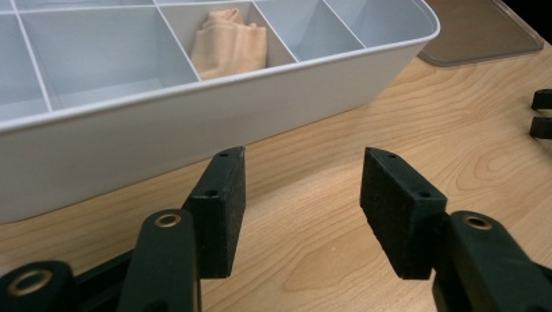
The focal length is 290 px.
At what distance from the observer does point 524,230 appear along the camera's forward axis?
240mm

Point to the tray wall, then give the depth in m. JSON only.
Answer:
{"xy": [193, 119], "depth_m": 0.131}

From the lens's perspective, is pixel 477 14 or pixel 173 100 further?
pixel 477 14

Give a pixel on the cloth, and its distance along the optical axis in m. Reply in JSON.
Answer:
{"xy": [228, 43], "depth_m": 0.169}

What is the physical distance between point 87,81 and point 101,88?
1.0 cm

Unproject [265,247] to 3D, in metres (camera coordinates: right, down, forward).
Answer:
(-0.006, 0.053, 0.169)

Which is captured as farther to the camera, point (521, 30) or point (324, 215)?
point (521, 30)

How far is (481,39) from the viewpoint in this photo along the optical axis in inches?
16.01

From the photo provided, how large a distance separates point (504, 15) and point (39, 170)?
0.654 meters

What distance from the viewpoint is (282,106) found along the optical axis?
0.547ft

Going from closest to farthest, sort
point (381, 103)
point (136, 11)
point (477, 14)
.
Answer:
point (136, 11) → point (381, 103) → point (477, 14)

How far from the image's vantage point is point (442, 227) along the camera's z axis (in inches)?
2.81

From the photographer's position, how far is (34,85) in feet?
0.527

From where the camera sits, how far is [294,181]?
198 mm

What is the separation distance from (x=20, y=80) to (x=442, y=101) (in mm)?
340

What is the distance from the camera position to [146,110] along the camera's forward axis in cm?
10.8

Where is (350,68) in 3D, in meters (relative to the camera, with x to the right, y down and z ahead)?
(0.043, -0.050, 0.167)

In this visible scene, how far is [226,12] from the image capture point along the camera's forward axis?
0.183 metres

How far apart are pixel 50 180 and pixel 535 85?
526mm
